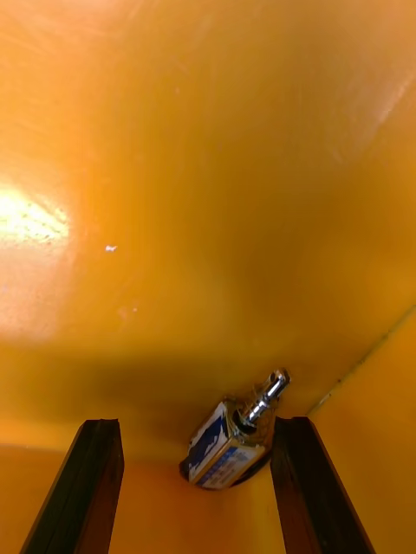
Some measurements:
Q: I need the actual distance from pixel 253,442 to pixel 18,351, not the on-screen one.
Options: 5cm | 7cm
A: 7cm
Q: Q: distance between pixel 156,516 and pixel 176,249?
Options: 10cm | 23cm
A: 10cm
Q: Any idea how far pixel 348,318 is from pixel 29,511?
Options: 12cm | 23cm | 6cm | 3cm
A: 12cm
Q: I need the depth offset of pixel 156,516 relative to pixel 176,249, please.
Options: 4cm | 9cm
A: 4cm
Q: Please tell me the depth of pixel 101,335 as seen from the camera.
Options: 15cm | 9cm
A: 9cm
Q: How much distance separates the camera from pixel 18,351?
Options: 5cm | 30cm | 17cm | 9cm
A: 9cm
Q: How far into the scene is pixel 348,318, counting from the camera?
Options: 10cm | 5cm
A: 10cm
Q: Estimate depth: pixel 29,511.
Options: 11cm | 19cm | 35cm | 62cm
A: 11cm
